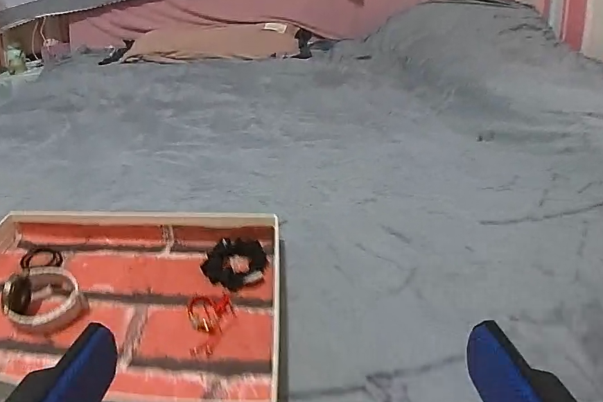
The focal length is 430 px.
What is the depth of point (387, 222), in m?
0.51
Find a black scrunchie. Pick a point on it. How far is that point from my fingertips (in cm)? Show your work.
Where the fingertips would meet: pixel (290, 325), depth ~ 12.9 cm
Black scrunchie: pixel (216, 267), depth ~ 40.9 cm
Ahead = object depth - fingertip depth = 40.9 - 12.9 = 28.0 cm
Right of the fingertips ~ -6.9 cm
Down from the fingertips ~ 2.3 cm
Straight-line distance = sqrt(ahead**2 + right**2 + down**2) = sqrt(28.0**2 + (-6.9)**2 + 2.3**2) = 28.9 cm
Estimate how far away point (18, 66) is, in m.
1.71
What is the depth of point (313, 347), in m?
0.34
